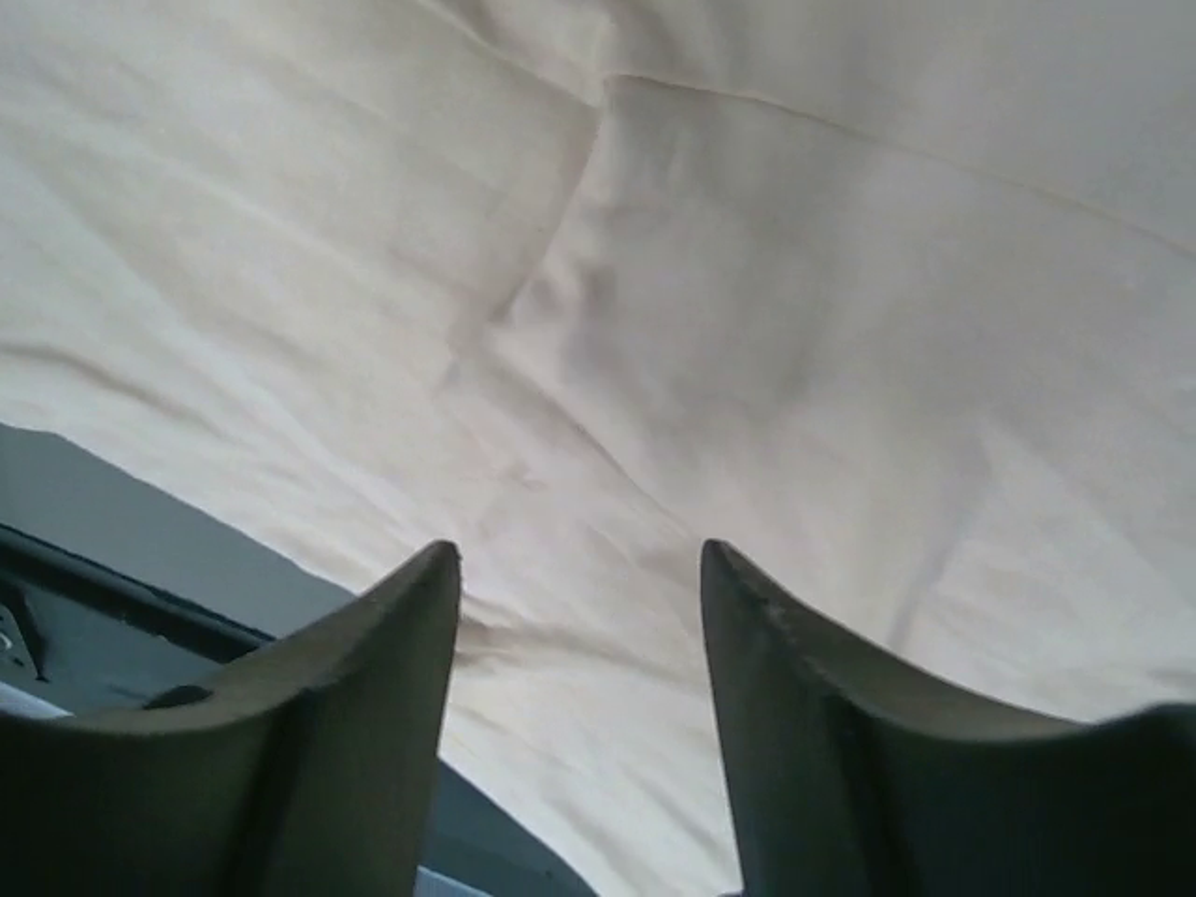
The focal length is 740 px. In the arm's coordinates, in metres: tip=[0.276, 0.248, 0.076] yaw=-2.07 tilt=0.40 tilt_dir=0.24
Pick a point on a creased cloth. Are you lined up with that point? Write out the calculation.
Creased cloth: at (748, 281)
Spot straight below the gripper: (643, 412)
Gap right in the image ≈ 0.024 m
Gap up in the image ≈ 0.040 m
Image right, in the arm's axes = (cos(yaw), sin(yaw)) = (cos(-2.07), sin(-2.07)) = (-0.479, -0.878)
Image up, in the arm's axes = (-sin(yaw), cos(yaw)) = (0.878, -0.479)
Move = gap right × image right + gap up × image up = 0.024 × (-0.479, -0.878) + 0.040 × (0.878, -0.479) = (0.024, -0.040) m
Goal = tip + move = (0.276, 0.248) + (0.024, -0.040) = (0.300, 0.208) m
Length of the move = √(0.024² + (-0.040)²) = 0.047 m
Lined up (within 0.02 m)? 0.047 ≥ 0.02, so no
